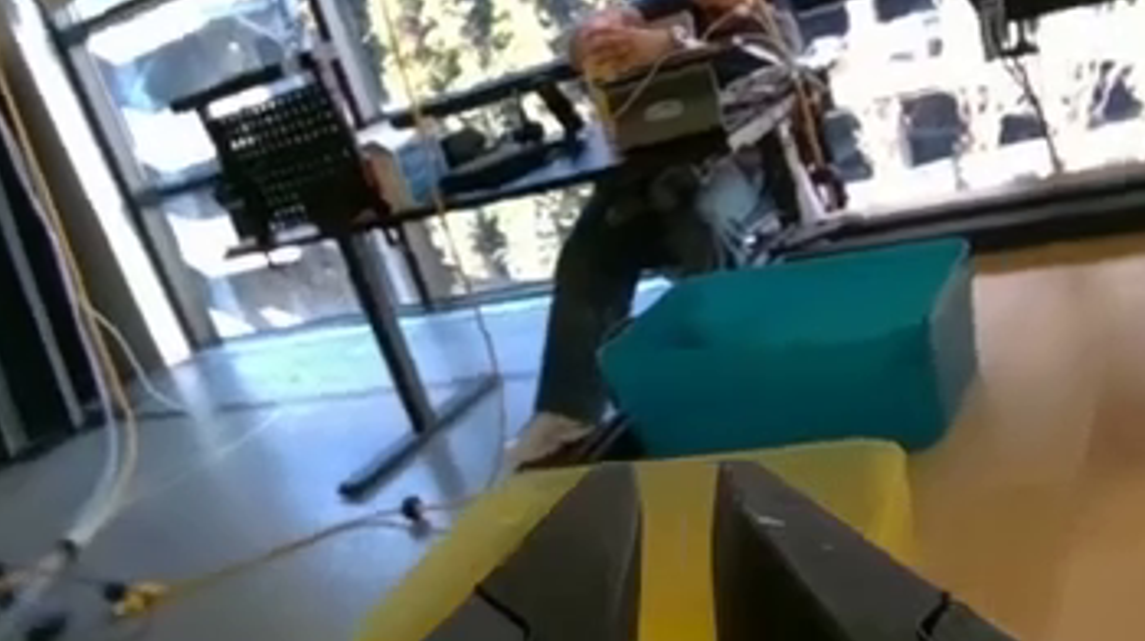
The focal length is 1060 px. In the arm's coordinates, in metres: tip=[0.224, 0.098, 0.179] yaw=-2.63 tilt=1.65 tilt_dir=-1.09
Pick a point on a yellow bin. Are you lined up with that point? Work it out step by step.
Yellow bin: at (848, 475)
Where the gripper would land if lowered straight down: below the image
Gap right in the image ≈ 0.053 m
Gap up in the image ≈ 0.273 m
Image right, in the arm's axes = (cos(yaw), sin(yaw)) = (cos(-2.63), sin(-2.63)) = (-0.872, -0.490)
Image up, in the arm's axes = (-sin(yaw), cos(yaw)) = (0.490, -0.872)
Move = gap right × image right + gap up × image up = 0.053 × (-0.872, -0.490) + 0.273 × (0.490, -0.872) = (0.088, -0.264) m
Goal = tip + move = (0.224, 0.098) + (0.088, -0.264) = (0.312, -0.166) m
Length of the move = √(0.088² + (-0.264)²) = 0.278 m
Lined up (within 0.02 m)? 0.278 ≥ 0.02, so no
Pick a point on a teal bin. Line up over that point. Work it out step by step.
Teal bin: at (806, 351)
Where the gripper would land if lowered straight down: below the image
Gap right in the image ≈ 0.068 m
Gap up in the image ≈ 0.421 m
Image right, in the arm's axes = (cos(yaw), sin(yaw)) = (cos(-2.63), sin(-2.63)) = (-0.872, -0.490)
Image up, in the arm's axes = (-sin(yaw), cos(yaw)) = (0.490, -0.872)
Move = gap right × image right + gap up × image up = 0.068 × (-0.872, -0.490) + 0.421 × (0.490, -0.872) = (0.147, -0.400) m
Goal = tip + move = (0.224, 0.098) + (0.147, -0.400) = (0.371, -0.302) m
Length of the move = √(0.147² + (-0.400)²) = 0.426 m
Lined up already (within 0.02 m)? 0.426 ≥ 0.02, so no
